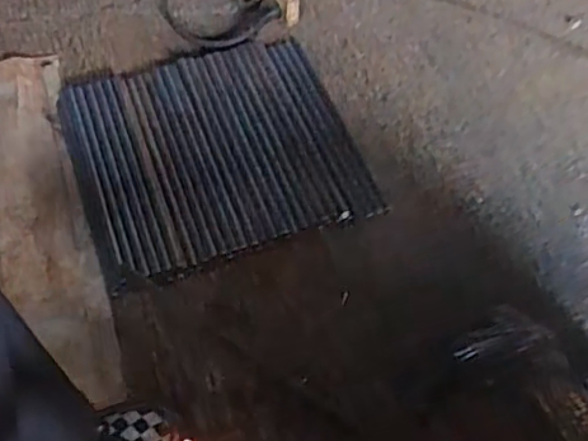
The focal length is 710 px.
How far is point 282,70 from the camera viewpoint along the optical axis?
920 mm

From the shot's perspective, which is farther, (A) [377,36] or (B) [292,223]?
(A) [377,36]

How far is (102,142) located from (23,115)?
0.423 feet

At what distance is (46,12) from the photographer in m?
1.010

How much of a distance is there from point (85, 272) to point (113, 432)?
0.215 meters

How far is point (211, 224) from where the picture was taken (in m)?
0.807

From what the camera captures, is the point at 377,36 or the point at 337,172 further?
the point at 377,36

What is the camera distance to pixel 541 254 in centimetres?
83.9

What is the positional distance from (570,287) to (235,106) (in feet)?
1.418

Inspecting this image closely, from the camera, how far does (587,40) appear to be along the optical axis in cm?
103.7

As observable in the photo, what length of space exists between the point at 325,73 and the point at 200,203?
27.5 centimetres

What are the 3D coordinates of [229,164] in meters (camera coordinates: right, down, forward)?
(-0.079, -0.065, 0.847)

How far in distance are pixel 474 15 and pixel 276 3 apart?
27.1cm

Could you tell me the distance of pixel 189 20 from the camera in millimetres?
1037

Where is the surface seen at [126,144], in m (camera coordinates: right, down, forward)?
(-0.207, -0.093, 0.862)

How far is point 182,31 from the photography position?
3.371ft

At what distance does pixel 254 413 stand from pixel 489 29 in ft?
2.068

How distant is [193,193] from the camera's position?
0.825 metres

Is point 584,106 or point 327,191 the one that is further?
point 584,106

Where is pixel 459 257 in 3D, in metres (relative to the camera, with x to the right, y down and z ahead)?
(0.179, 0.044, 0.824)

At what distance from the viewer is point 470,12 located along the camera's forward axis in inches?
41.26
